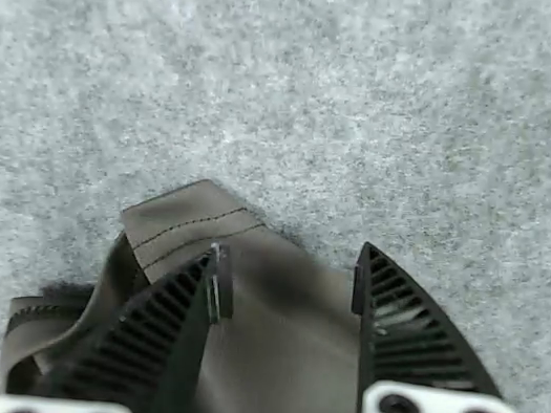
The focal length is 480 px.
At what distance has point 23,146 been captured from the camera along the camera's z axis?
5.82 inches

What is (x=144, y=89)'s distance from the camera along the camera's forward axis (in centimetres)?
14.1

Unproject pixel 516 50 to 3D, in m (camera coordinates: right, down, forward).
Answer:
(0.070, -0.045, 0.141)

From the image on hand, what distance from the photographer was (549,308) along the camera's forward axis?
0.187 m

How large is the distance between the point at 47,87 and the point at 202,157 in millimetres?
51

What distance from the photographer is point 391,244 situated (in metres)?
0.171

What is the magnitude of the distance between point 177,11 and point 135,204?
6.5cm

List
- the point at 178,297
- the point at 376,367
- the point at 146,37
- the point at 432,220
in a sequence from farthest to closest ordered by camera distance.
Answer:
the point at 432,220
the point at 146,37
the point at 178,297
the point at 376,367

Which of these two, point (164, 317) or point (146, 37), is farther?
point (146, 37)

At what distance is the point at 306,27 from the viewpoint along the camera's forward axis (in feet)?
0.441

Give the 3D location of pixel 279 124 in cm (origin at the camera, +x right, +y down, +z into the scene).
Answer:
(0.1, -2.6, 14.7)

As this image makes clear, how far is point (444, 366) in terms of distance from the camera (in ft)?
0.291

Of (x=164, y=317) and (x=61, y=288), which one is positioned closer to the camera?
(x=164, y=317)

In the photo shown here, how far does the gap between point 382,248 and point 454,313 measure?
0.042 m

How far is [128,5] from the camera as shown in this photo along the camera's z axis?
12.9 centimetres

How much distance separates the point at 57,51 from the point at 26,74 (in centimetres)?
1.2

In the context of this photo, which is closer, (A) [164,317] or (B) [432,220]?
(A) [164,317]

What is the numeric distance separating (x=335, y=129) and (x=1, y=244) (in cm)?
12.2

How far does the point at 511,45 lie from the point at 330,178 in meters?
0.065

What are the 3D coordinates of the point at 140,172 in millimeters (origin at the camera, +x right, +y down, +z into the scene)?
(-44, -11, 154)

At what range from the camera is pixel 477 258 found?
0.574 feet

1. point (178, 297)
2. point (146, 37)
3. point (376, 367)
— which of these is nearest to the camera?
point (376, 367)

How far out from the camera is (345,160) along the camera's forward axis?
15.5 cm
